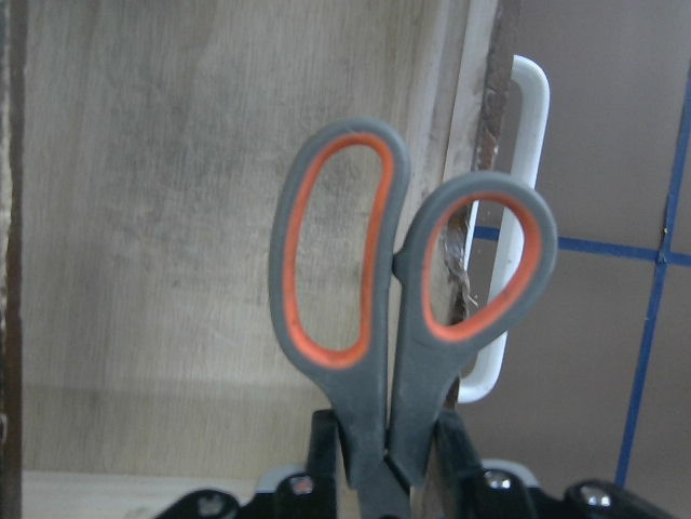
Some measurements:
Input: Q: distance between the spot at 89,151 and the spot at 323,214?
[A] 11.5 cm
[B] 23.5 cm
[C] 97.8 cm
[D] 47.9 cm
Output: [A] 11.5 cm
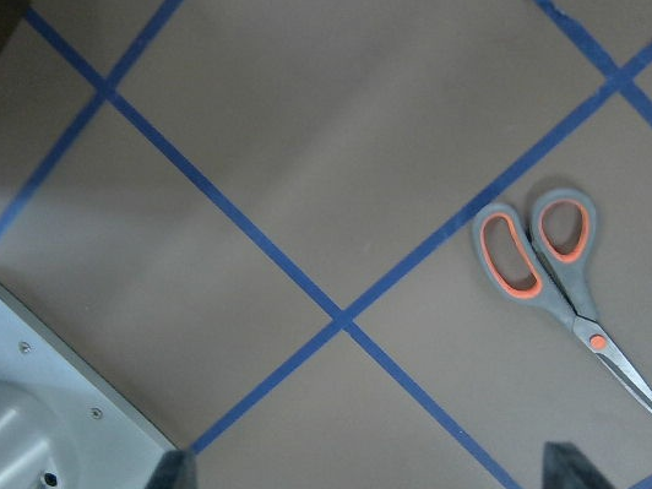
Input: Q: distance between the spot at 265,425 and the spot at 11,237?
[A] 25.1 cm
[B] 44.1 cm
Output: [A] 25.1 cm
